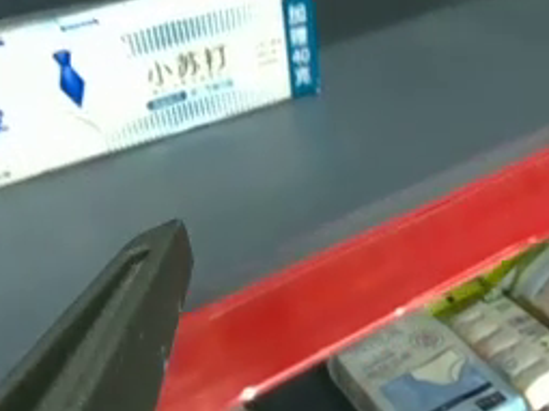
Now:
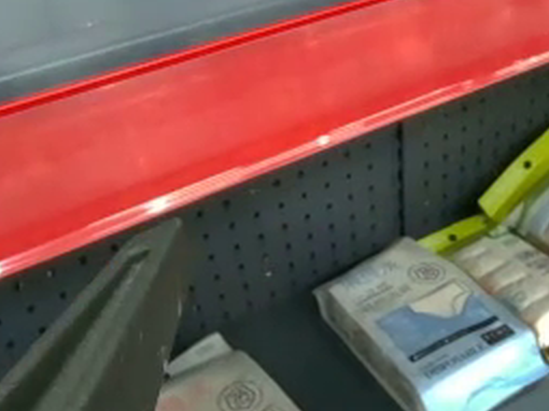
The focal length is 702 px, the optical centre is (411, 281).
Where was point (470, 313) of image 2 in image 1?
[466, 380]
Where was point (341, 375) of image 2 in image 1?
out of view
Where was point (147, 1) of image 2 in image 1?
[210, 247]
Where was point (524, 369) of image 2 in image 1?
out of view
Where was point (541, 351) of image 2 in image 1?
out of view
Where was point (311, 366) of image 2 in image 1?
out of view
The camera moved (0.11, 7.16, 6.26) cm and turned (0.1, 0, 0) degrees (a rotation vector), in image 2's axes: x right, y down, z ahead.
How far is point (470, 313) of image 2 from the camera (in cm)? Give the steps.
In image 1: (466, 380)
Lens distortion: small
Corrected for the turn = (466, 380) rotated by (-0.1, 0, 0) degrees = (466, 381)
Shift in y = 381 - 313 = 68 px
Pixels from centre = 381 - 281 = 100 px
Depth = (focal length * move down - pixels from centre * move ahead) / shift = (702 * 7.16 - 100 * 6.26) / 68 = (5026.32 - 626) / 68 = 4400.32 / 68 = 64.7 cm
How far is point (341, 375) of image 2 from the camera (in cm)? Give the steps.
In image 1: out of view, so can't triangulate
Depth ≈ 64.4 cm
